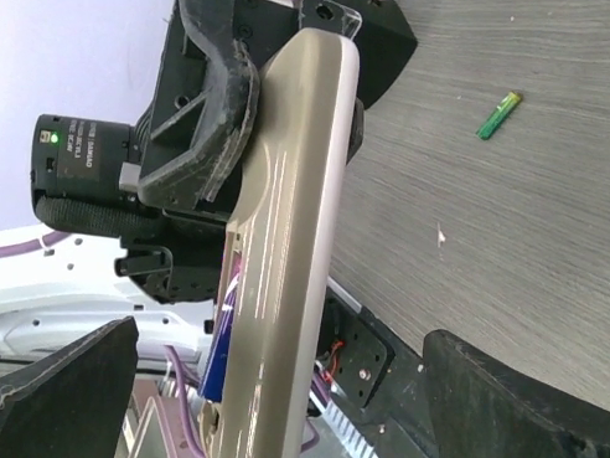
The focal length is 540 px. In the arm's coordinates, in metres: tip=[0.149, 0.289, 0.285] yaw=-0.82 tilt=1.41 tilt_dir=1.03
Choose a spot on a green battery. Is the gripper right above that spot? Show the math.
Green battery: at (513, 99)
Going straight down, the gripper lands at: (277, 336)
Error right in the image ≈ -0.075 m (measured in the arm's xy plane; from this camera angle, the point appears right of the landing spot)
Error up in the image ≈ 0.242 m
Image right, in the arm's axes = (cos(yaw), sin(yaw)) = (cos(-0.82), sin(-0.82)) = (0.682, -0.731)
Image up, in the arm's axes = (-sin(yaw), cos(yaw)) = (0.731, 0.682)
Move = error right × image right + error up × image up = -0.075 × (0.682, -0.731) + 0.242 × (0.731, 0.682) = (0.126, 0.220) m
New position = tip + move = (0.149, 0.289) + (0.126, 0.220) = (0.275, 0.509) m
Distance to move = √(0.126² + 0.220²) = 0.254 m
Lined up (within 0.02 m)? 0.254 ≥ 0.02, so no
